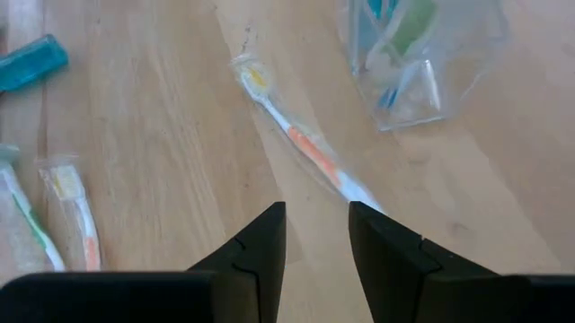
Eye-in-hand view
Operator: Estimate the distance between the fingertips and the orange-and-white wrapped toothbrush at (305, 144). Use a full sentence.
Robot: The separation between the fingertips and the orange-and-white wrapped toothbrush at (305, 144) measures 115 mm.
